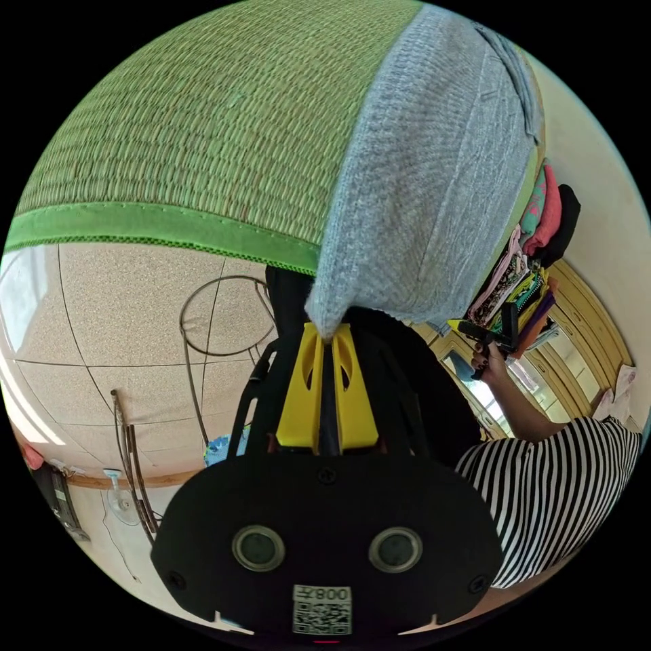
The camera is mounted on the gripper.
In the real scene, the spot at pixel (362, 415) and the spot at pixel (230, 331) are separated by 67.8 cm, point to point.
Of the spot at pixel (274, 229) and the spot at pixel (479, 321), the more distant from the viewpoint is the spot at pixel (479, 321).
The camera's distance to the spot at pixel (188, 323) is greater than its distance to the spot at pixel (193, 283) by 6.8 cm.
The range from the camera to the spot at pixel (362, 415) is 7.0 cm.
